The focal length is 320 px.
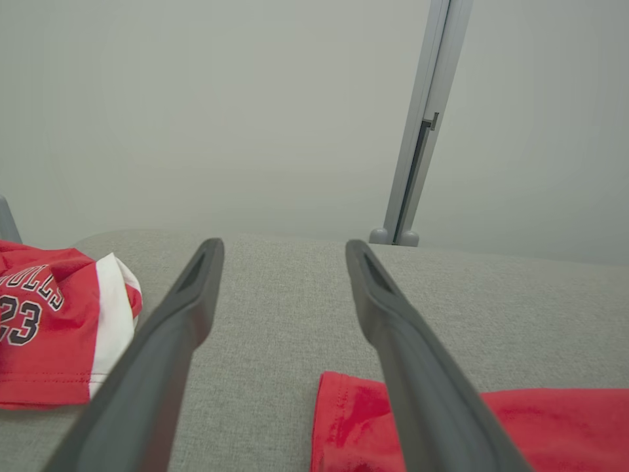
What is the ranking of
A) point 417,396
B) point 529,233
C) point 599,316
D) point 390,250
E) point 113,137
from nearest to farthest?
point 417,396 → point 599,316 → point 390,250 → point 113,137 → point 529,233

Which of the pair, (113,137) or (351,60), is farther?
(113,137)

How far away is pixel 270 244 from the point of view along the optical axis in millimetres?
427

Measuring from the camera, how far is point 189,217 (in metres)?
0.765

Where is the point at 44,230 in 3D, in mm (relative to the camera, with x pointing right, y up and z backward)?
(-730, 14, -806)

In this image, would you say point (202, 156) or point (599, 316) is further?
point (202, 156)

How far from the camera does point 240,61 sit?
23.34 inches

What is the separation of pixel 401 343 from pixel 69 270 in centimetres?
29.0

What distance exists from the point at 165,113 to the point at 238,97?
0.164 m

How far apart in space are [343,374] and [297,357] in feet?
0.145

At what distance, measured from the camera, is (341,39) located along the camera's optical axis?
570 millimetres

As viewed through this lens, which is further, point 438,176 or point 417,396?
point 438,176

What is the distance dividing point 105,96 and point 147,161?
0.155 meters

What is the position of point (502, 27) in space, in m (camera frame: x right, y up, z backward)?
(0.326, 0.362, -0.553)

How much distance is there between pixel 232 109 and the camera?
25.08 inches

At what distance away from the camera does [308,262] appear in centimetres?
38.9

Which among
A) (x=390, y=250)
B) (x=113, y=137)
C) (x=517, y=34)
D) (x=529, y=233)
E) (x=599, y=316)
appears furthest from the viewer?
(x=529, y=233)

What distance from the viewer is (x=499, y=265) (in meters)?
0.422

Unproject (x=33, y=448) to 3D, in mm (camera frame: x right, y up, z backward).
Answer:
(-171, -130, -178)

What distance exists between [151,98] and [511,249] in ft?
2.841

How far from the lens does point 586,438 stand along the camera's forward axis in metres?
0.206

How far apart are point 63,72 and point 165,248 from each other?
20.87 inches

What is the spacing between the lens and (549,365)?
0.880 ft
